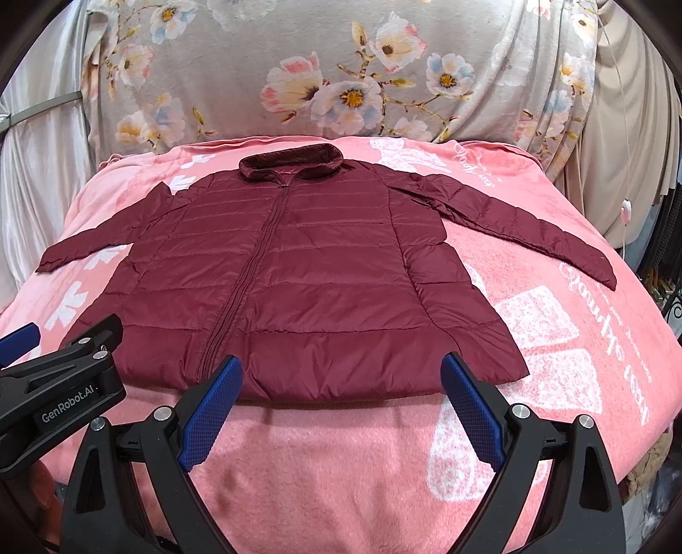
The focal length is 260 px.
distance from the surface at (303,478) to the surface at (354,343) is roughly 12 centimetres
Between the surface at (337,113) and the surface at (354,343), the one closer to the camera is the surface at (354,343).
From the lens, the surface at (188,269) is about 30 centimetres away.
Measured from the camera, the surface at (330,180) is 51 centimetres away.
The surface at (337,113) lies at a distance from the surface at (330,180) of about 35 centimetres.
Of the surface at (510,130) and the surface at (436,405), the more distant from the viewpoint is the surface at (510,130).
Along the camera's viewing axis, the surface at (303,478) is 16 centimetres out.
